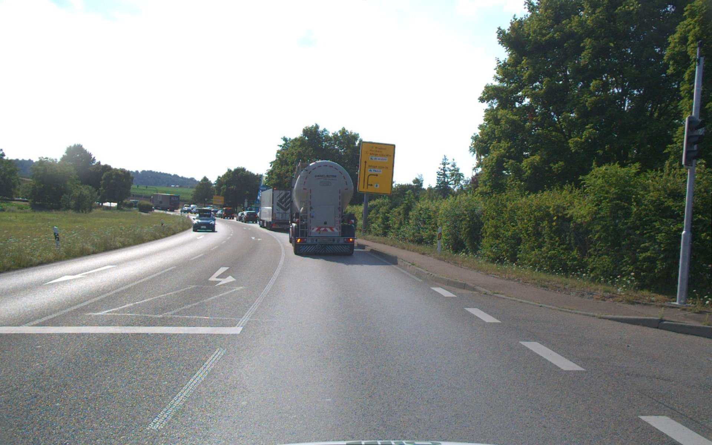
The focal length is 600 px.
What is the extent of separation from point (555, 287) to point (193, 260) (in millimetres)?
12916

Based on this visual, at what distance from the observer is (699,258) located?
11.9 metres

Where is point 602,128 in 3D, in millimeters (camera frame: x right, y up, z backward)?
(7531, 2698, -18713)

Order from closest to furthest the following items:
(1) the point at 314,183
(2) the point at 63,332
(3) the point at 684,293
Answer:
1. (2) the point at 63,332
2. (3) the point at 684,293
3. (1) the point at 314,183

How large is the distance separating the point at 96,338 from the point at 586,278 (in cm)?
1008

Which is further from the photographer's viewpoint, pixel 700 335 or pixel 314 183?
pixel 314 183

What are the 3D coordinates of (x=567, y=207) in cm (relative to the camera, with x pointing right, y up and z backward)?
(525, 28, -1529)

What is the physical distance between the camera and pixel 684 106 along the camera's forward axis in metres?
15.6

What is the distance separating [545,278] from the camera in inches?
548

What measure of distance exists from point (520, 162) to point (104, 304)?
54.0 feet

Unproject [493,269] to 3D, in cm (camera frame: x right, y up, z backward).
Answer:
(357, -130, -1627)

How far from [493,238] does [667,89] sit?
6786mm

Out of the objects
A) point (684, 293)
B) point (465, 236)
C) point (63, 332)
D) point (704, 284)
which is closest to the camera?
point (63, 332)

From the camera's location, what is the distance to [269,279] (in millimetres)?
15049

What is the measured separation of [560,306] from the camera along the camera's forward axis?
1109 cm

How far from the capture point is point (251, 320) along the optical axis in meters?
9.08

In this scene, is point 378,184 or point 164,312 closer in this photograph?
point 164,312

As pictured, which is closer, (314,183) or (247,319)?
(247,319)

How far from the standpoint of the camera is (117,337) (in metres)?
7.61

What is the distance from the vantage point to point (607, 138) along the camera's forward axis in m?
18.4

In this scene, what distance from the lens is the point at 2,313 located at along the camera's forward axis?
31.3 feet

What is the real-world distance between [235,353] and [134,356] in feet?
3.61

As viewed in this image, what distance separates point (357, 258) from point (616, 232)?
39.2 feet
